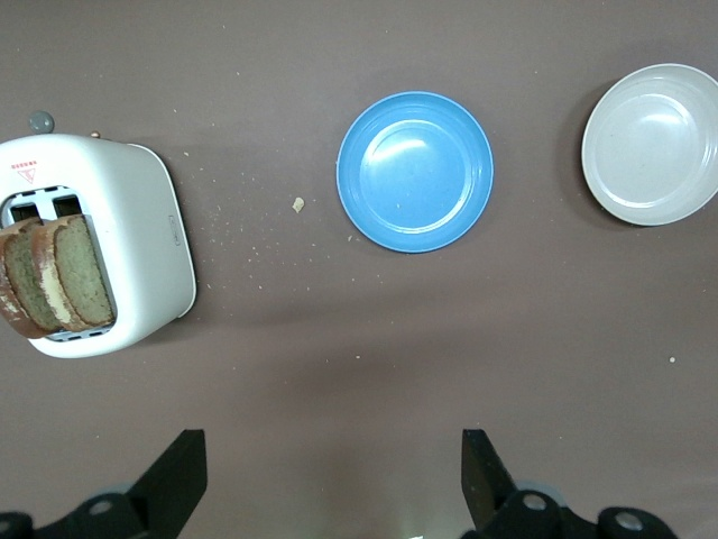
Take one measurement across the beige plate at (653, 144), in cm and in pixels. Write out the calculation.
Real size ≈ 19.8 cm
Edge pixels: (649, 66), (649, 226)
Size in the image = 226 - 66 = 160 px
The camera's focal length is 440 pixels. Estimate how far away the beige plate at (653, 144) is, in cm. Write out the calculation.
Distance from the camera = focal length · real size / size in the image = 440 · 19.8 / 160 = 54.5 cm
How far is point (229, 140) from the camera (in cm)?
56.1
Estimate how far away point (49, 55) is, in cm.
53.9
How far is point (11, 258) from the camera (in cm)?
37.5
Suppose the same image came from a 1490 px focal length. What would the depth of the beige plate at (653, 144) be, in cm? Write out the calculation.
Distance from the camera = focal length · real size / size in the image = 1490 · 19.8 / 160 = 184.4 cm
